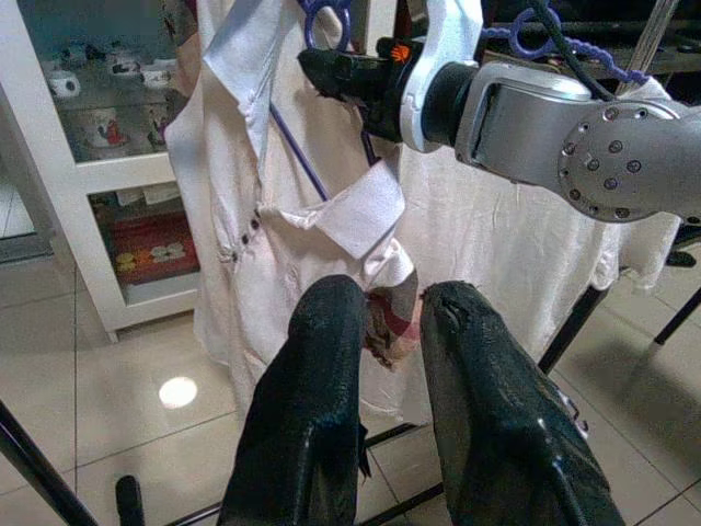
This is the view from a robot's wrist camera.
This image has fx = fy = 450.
How far is the spot at (278, 378) from where the picture was taken, in inches? -> 2.8 in
Work out how far the spot at (227, 187) is from the camera's viewpoint. I need it in inches. -> 16.1 in
Figure out whether the spot at (183, 379) or the spot at (284, 361) is nearer the camera. -> the spot at (284, 361)
Let me know the depth of the spot at (12, 23). I need it in inches. -> 25.5 in
What's the length of the vector from the spot at (227, 187) to the spot at (12, 23), in inches? -> 21.2 in
Check whether the spot at (13, 439) lies at a greater depth than the spot at (387, 218). -> yep
